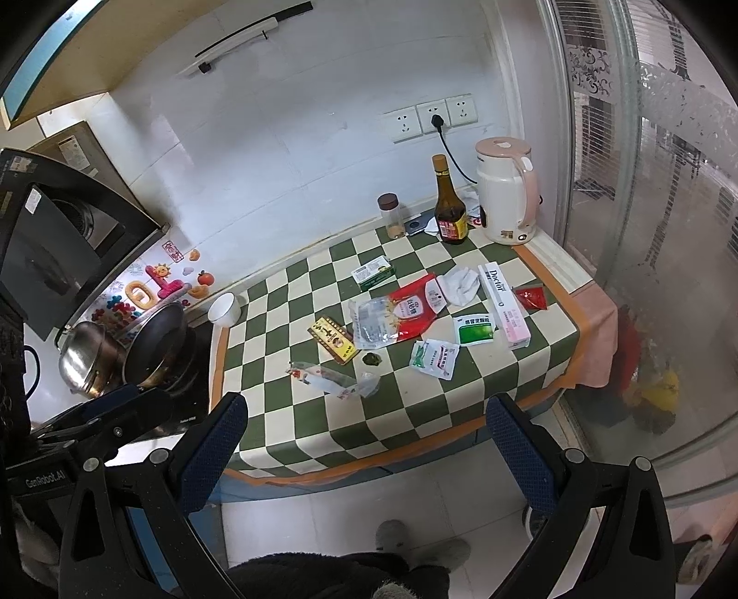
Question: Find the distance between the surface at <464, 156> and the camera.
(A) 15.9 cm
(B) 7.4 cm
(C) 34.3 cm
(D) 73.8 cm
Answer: (D)

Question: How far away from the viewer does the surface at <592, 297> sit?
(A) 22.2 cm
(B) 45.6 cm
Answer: (B)

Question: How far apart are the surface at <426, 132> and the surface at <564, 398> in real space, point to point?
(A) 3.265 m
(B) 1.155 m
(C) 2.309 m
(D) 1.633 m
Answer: (B)

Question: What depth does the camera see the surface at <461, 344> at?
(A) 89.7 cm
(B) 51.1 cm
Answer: (B)

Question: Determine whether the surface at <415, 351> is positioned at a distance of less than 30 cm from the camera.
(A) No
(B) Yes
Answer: (A)

